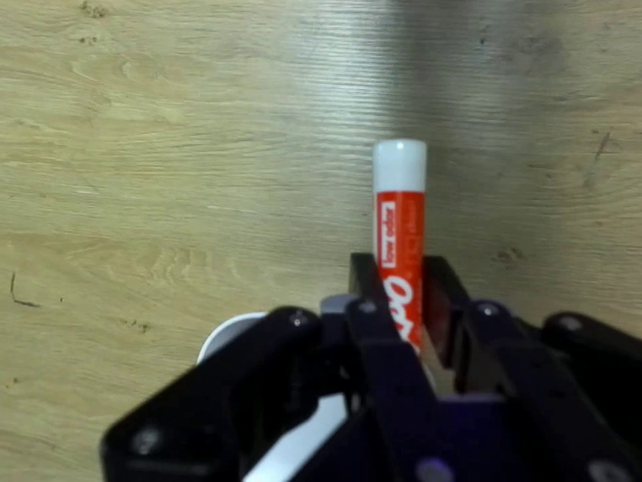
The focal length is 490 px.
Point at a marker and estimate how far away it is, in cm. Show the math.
Position in the image: (400, 221)
Opposite edges: (373, 244), (423, 245)
Size in the image = sqrt((423 - 373)^2 + (245 - 244)^2) = 50 px
Real size ≈ 1.7 cm
Distance = focal length * real size / size in the image = 490 * 1.7 / 50 = 16.7 cm
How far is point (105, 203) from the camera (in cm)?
43.8
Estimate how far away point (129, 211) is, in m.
0.434
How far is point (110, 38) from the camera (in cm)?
43.5
